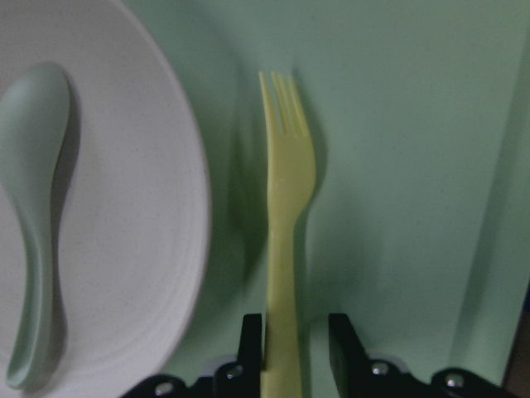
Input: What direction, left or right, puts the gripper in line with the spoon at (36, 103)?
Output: Relative to the gripper, the spoon at (36, 103) is on the left.
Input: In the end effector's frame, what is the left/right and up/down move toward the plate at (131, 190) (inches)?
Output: Aligning the claw with the plate at (131, 190) in the gripper's frame takes 2.8in left and 2.4in up.
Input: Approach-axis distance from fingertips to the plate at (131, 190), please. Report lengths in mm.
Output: For the fingertips to be even with the plate at (131, 190), the arm must advance 12mm.
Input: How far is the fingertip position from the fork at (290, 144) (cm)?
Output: Straight-line range from the fingertips to the fork at (290, 144): 8.0cm.
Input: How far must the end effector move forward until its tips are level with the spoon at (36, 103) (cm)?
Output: Looking down the gripper's axis, the fingertips are behind the spoon at (36, 103) by 1.0cm.
